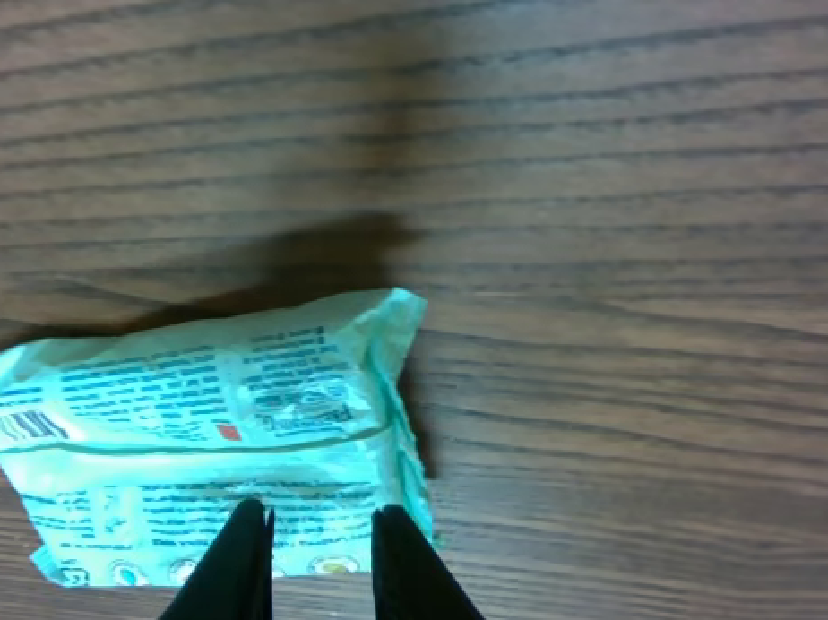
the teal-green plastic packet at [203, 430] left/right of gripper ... Left.
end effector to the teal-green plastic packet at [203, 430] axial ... 42 millimetres.
